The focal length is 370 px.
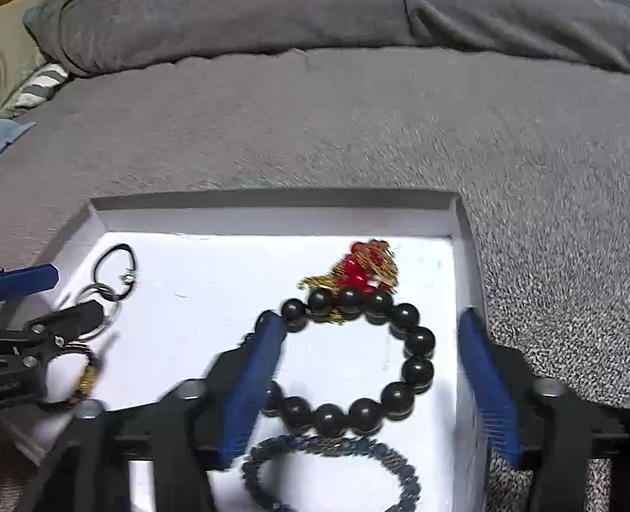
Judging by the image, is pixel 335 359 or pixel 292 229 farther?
pixel 292 229

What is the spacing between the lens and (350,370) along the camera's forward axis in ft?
0.543

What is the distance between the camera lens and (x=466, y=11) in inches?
17.17

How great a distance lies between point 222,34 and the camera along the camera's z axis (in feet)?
1.944

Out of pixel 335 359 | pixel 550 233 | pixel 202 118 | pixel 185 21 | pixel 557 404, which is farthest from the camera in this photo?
pixel 185 21

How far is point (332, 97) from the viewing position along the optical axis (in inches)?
15.32

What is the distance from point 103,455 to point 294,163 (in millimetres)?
272

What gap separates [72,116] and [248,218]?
59.8 cm

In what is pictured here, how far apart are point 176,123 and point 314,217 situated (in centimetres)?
30.0

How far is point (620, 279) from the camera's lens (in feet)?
0.527

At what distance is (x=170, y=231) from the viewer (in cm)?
26.4

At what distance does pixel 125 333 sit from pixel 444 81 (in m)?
0.417

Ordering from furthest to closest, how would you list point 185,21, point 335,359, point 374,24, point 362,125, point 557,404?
1. point 185,21
2. point 374,24
3. point 362,125
4. point 335,359
5. point 557,404

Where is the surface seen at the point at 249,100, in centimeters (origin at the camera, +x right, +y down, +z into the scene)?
(-8.7, -19.1, 42.6)

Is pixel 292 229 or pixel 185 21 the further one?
pixel 185 21

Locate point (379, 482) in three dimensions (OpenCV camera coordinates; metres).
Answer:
(0.022, 0.092, 0.126)

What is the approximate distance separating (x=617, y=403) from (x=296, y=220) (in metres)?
0.208

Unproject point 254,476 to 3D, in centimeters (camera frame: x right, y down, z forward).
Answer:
(-2.9, 9.4, 13.6)

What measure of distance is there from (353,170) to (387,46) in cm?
35.8

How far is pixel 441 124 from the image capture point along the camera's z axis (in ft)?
1.027

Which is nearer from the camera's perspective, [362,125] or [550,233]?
[550,233]

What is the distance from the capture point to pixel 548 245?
0.191m

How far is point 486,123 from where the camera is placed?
0.303 m
